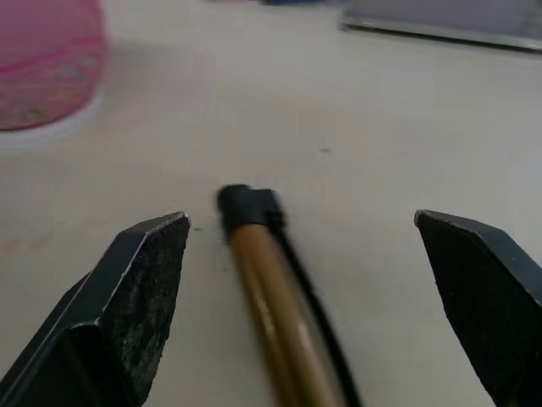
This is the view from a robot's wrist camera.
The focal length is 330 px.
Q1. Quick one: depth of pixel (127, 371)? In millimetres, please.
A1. 62

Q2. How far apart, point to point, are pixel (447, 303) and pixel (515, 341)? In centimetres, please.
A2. 2.3

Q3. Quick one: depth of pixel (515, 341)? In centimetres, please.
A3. 6.2

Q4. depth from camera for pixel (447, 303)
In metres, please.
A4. 0.086

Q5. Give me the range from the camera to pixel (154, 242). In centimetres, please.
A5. 7.6

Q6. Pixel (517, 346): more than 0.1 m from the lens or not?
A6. No

